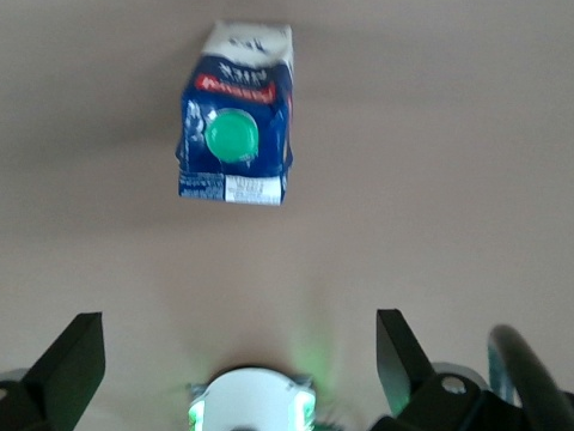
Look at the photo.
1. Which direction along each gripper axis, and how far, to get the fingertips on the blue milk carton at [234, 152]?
0.4 in to the left, 1.7 in up and 5.4 in forward
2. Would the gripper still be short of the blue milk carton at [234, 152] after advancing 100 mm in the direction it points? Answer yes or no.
yes
